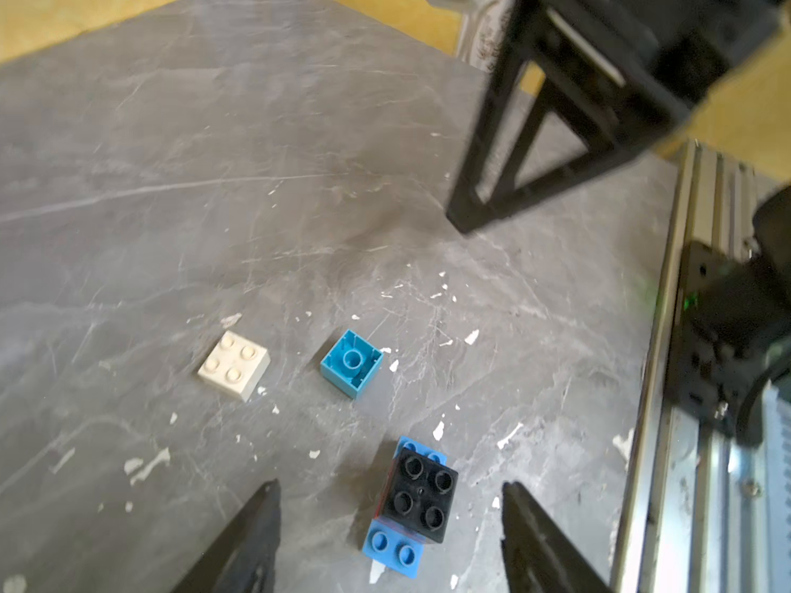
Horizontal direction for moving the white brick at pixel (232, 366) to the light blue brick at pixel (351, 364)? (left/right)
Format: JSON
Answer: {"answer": "right"}
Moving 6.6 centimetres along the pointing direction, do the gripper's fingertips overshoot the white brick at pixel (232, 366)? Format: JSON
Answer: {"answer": false}
